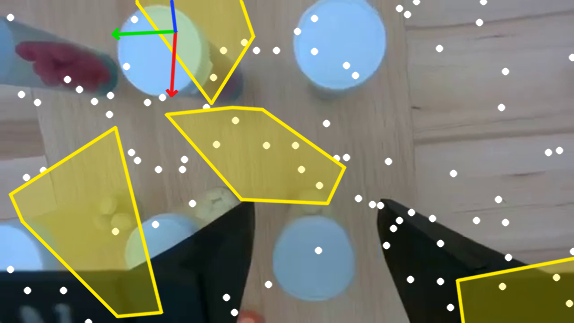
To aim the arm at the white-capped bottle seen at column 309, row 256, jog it 0.4cm to the left and 0.1cm down.
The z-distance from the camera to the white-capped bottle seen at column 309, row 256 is 8.7cm.
